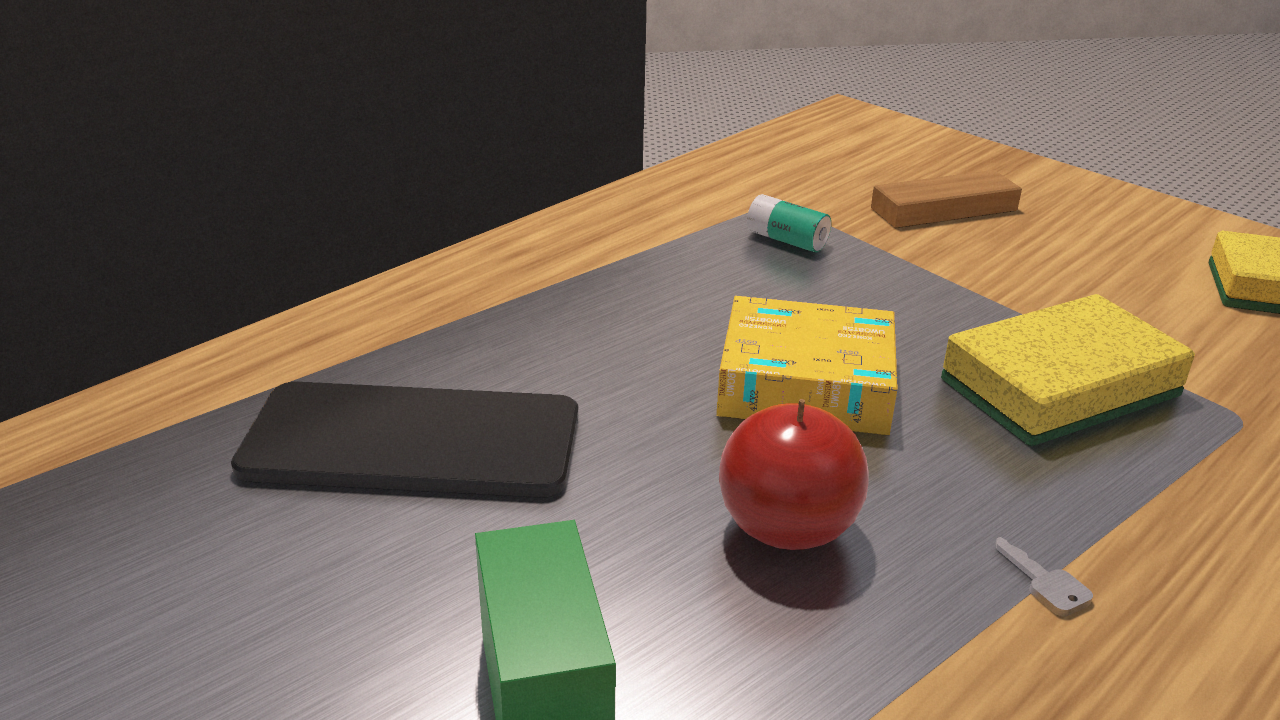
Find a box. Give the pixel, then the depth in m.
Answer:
(810, 361), 0.585 m

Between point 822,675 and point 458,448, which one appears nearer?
point 822,675

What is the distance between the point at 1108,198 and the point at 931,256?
18.0 cm

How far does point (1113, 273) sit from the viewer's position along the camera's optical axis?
73.7 centimetres

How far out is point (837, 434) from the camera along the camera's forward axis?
485 mm

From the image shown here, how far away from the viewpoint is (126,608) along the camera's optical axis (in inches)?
18.47

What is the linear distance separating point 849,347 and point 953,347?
0.059 m

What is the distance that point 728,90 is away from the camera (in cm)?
286.3

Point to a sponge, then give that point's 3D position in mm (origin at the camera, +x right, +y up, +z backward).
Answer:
[1065,368], at (218, -4, -586)

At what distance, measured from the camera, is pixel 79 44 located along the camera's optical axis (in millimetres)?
771

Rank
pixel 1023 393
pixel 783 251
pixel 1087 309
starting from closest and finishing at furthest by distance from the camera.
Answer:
pixel 1023 393 < pixel 1087 309 < pixel 783 251

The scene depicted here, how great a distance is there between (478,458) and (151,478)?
0.154 meters

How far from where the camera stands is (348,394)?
0.588 metres

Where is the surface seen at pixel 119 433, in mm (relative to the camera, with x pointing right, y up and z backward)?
(-259, -37, -570)

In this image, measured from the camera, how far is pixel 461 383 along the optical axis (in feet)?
2.014

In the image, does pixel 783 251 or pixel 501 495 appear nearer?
pixel 501 495

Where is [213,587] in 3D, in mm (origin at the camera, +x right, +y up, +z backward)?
(-179, -95, -480)

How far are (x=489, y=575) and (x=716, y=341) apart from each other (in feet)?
0.913

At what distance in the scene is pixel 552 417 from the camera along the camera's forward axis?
575mm
